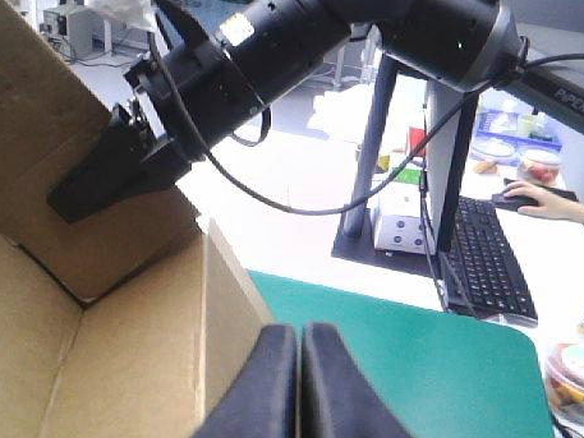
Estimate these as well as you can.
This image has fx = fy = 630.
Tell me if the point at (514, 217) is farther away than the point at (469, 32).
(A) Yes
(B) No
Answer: A
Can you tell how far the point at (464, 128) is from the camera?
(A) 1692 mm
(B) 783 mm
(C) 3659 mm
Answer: B
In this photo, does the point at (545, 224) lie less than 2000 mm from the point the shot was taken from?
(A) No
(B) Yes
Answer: B
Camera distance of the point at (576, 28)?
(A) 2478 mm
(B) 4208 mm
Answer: A
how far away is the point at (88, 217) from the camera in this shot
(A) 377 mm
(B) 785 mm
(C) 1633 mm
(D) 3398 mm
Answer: A
